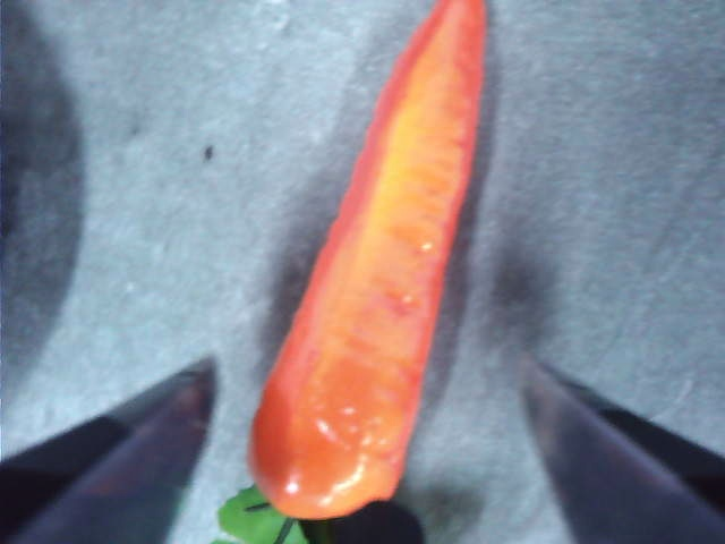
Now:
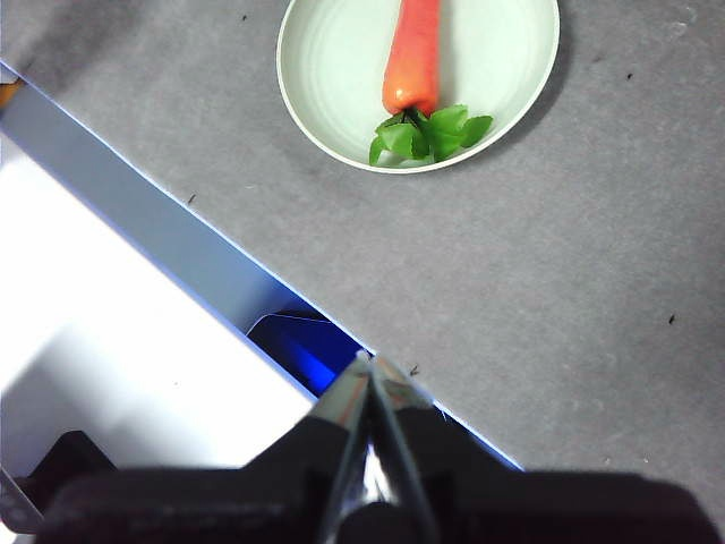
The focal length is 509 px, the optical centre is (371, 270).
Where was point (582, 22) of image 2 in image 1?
[79, 52]
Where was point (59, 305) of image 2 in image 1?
out of view
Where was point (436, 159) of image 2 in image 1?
out of view
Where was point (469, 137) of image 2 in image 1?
out of view
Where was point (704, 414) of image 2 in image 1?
out of view
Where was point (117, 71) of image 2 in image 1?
out of view
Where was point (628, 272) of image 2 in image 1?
out of view
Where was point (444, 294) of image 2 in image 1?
out of view
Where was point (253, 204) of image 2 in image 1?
out of view
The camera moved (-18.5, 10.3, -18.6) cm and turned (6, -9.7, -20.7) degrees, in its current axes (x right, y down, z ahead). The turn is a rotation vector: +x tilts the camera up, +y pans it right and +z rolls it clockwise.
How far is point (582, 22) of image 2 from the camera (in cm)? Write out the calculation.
In image 1: (79, 52)
Lens distortion: small
Without the rotation = (79, 52) rotated by (-6, 9.7, 20.7) degrees = (267, 59)
Parallax in x = 267 - 582 = -315 px
Pixels from centre = 267 - 371 = -104 px
Depth = (focal length × move right - pixels from centre × move ahead) / parallax = (509 × (-18.5) - (-104) × (-18.6)) / (-315) = (-9416.5 - 1934.4) / (-315) = -11350.9 / (-315) = 36.0 cm
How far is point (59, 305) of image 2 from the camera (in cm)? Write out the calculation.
In image 1: out of view, so can't triangulate
Depth by eye ≈ 41.9 cm
